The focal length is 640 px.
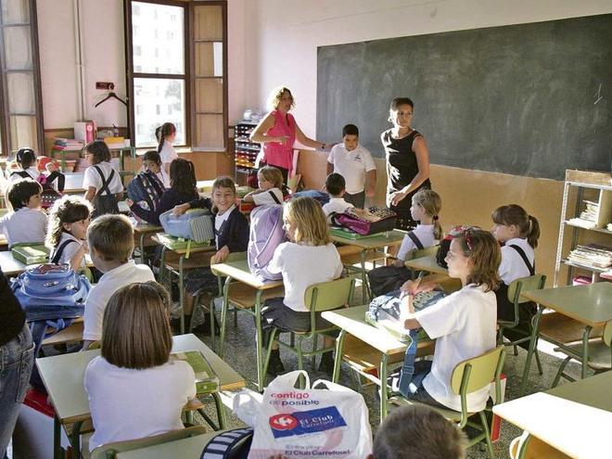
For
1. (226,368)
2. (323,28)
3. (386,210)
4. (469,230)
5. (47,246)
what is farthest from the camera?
(323,28)

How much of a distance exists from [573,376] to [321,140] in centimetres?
504

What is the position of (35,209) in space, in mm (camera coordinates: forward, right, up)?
(4179, -1758, 133)

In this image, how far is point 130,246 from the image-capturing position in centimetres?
293

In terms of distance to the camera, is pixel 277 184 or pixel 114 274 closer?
pixel 114 274

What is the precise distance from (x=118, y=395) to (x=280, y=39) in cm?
781

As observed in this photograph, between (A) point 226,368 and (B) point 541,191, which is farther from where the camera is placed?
(B) point 541,191

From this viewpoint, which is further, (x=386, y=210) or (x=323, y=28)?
(x=323, y=28)

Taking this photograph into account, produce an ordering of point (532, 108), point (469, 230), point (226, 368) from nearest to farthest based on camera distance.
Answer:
point (226, 368)
point (469, 230)
point (532, 108)

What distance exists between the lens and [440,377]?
2611mm

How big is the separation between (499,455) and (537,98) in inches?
139

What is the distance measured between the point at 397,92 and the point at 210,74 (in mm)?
3599

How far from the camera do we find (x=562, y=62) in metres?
5.30

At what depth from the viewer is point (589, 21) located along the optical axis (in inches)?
200

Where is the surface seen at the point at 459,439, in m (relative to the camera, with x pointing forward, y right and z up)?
(1.44, 0.34, -0.47)

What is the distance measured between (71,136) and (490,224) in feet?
18.6

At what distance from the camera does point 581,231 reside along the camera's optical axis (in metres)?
5.26

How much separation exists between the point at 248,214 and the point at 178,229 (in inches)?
50.0

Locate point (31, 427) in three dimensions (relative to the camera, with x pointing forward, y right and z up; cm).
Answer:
(271, -116, -83)

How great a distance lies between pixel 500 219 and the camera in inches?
145

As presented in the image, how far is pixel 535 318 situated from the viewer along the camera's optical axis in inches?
133

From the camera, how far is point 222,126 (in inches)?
380

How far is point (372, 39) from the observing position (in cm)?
729
